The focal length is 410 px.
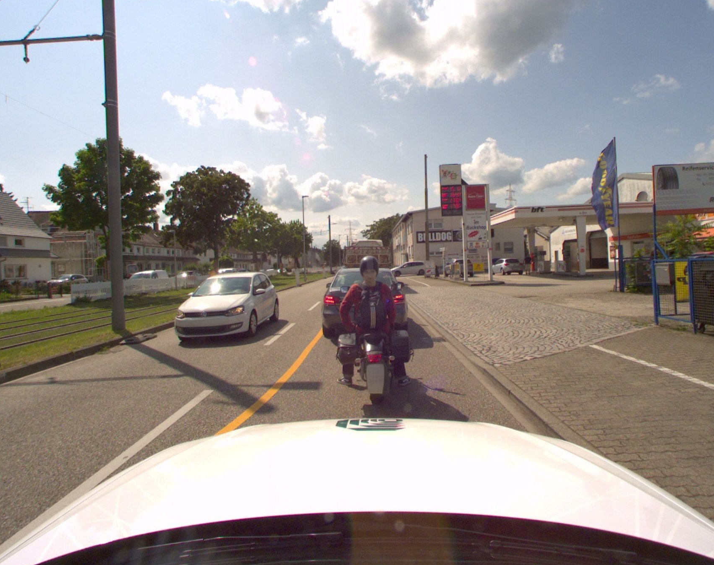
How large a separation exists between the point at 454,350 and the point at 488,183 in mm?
20234

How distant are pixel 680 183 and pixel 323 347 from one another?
25.7 feet

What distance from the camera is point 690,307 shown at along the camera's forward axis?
7.24 meters

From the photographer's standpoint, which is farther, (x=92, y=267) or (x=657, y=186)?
(x=92, y=267)

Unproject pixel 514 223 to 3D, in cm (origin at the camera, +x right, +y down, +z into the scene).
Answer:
(1278, -478, 3263)

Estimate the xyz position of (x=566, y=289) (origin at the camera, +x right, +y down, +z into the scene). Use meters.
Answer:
(9.53, 0.29, 18.47)

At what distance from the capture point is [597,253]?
1632 inches

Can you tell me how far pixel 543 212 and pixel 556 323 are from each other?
70.4 feet

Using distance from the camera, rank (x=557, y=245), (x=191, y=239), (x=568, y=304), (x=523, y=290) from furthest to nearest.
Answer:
(x=557, y=245), (x=191, y=239), (x=523, y=290), (x=568, y=304)

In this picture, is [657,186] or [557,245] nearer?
[657,186]

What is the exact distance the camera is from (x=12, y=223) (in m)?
40.9

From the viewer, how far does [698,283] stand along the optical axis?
283 inches

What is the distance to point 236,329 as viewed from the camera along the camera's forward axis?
361 inches

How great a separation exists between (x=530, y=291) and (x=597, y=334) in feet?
35.5

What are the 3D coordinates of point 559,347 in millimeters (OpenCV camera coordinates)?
(3365, 1052, 6795)

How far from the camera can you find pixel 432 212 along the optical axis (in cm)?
4914

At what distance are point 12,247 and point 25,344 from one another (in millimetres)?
38722

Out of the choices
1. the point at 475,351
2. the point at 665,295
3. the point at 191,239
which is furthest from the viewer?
the point at 191,239

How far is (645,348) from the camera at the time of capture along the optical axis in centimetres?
624

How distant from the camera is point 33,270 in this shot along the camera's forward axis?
136 feet

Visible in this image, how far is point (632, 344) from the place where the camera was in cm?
660

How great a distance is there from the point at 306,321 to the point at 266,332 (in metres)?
1.77

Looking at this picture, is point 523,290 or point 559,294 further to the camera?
point 523,290
